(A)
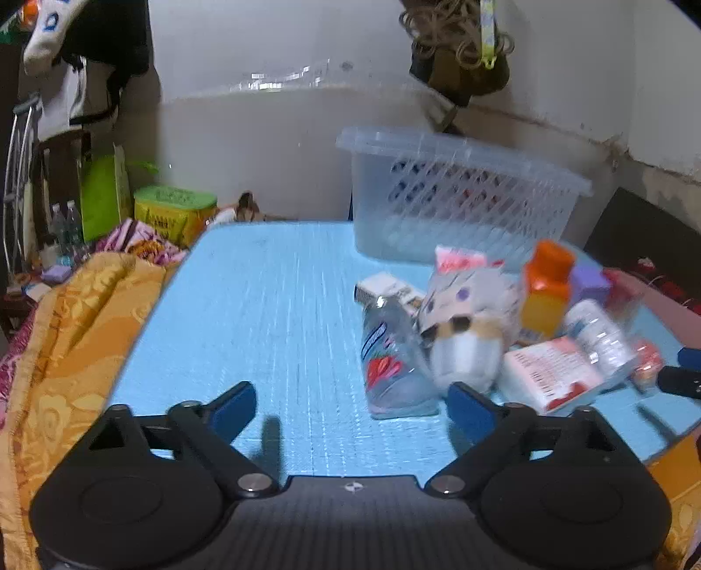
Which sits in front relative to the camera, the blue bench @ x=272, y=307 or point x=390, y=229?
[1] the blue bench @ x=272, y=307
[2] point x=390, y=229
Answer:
1
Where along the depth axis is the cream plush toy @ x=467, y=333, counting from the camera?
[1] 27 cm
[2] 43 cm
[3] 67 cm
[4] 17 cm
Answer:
4
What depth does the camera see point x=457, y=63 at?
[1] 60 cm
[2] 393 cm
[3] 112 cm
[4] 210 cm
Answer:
1
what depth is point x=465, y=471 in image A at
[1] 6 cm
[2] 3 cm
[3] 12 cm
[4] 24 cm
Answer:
1
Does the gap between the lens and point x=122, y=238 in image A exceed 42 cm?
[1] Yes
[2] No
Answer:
1
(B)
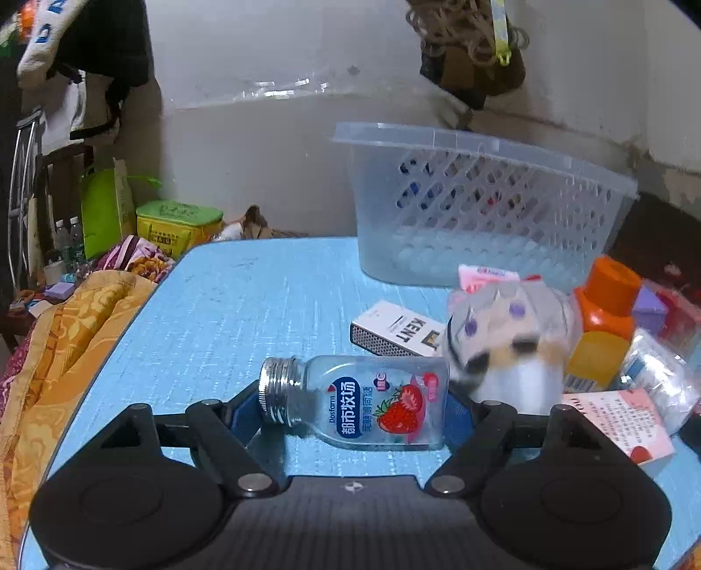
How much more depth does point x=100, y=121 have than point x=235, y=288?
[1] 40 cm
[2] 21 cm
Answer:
1
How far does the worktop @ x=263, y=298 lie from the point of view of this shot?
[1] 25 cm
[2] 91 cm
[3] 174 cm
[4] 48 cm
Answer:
1
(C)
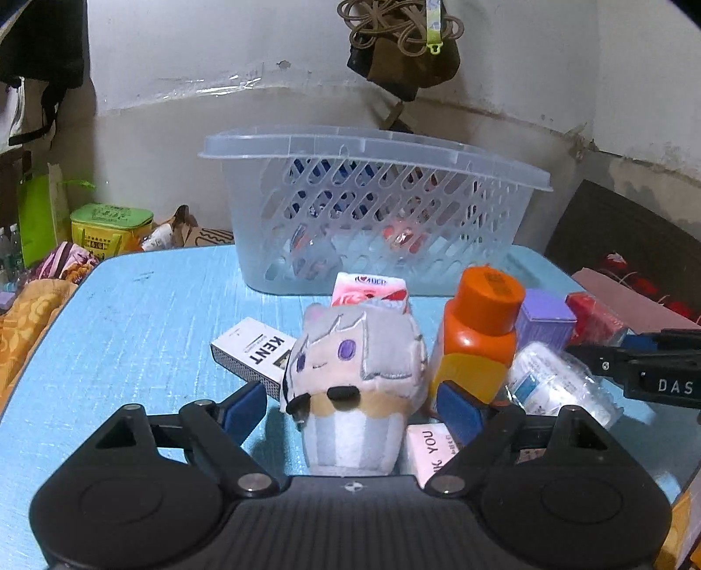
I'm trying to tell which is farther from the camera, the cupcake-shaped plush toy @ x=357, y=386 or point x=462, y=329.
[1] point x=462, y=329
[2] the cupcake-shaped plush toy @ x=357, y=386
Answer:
1
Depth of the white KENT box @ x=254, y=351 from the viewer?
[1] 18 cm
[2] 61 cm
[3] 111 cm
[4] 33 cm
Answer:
1
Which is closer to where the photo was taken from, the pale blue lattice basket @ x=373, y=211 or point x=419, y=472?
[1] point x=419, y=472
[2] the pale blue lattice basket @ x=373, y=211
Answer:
1
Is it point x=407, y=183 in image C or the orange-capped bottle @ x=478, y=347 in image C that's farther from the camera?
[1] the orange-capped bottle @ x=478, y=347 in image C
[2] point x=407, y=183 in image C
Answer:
2
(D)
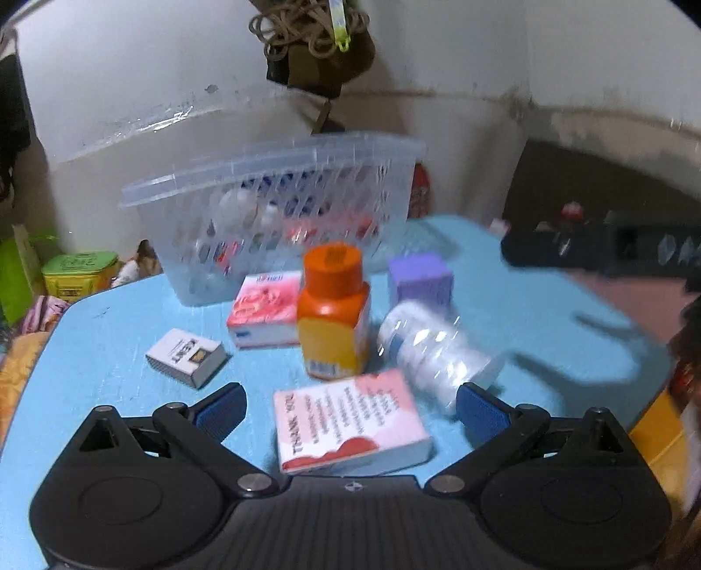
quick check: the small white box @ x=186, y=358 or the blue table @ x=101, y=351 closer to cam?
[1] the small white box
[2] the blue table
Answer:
1
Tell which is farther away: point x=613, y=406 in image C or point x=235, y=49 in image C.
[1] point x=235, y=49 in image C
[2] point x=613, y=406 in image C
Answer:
1
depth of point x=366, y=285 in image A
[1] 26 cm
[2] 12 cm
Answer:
1
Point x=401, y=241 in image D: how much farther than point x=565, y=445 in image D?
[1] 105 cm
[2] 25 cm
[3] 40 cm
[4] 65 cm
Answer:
2
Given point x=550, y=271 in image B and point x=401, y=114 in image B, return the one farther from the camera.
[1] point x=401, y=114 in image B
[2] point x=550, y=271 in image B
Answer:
1
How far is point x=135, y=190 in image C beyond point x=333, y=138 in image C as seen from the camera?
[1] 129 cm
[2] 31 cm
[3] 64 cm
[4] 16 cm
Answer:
3
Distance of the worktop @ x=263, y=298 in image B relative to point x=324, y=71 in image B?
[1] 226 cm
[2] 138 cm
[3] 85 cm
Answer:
3
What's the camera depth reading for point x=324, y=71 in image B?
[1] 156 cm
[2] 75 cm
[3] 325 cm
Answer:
2
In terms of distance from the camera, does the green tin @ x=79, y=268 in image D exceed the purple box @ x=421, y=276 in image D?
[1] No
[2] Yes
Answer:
2
